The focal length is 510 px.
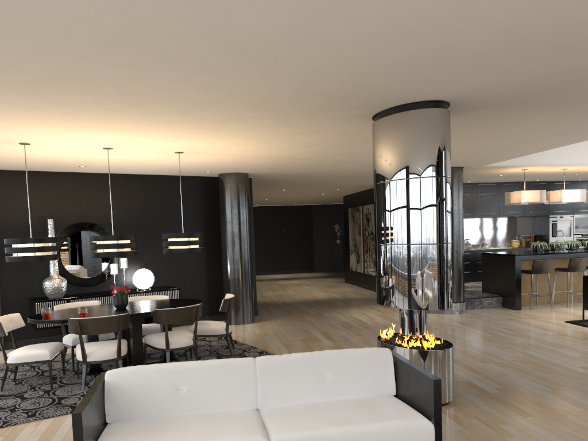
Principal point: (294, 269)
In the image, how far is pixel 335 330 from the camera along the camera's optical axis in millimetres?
8365

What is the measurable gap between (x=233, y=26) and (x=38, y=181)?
6.37 meters

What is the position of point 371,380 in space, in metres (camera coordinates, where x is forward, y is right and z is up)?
(3.48, 0.53, -0.76)

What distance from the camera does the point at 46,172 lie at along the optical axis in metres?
7.97

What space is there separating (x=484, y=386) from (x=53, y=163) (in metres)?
6.38

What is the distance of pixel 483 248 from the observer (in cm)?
1312

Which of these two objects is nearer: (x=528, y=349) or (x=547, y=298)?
(x=528, y=349)

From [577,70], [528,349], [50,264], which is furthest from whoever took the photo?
[50,264]

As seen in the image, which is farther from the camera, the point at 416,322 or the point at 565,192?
the point at 565,192

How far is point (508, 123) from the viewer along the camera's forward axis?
217 inches

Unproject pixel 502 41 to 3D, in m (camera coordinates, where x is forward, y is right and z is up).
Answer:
(3.05, 1.25, 1.37)

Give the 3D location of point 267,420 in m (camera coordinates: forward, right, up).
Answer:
(3.09, -0.16, -0.92)

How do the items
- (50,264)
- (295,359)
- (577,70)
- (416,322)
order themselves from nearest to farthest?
(295,359), (577,70), (416,322), (50,264)

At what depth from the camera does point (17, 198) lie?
777cm

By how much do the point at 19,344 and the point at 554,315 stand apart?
29.4 ft

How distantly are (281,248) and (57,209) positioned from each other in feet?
41.4

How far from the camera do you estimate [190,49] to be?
301 cm

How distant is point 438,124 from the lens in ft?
14.5

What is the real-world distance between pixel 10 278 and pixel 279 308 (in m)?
5.23

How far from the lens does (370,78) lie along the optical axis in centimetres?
371

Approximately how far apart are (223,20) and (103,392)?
7.50 feet

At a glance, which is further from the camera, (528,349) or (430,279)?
(528,349)

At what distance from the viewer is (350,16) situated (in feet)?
8.61
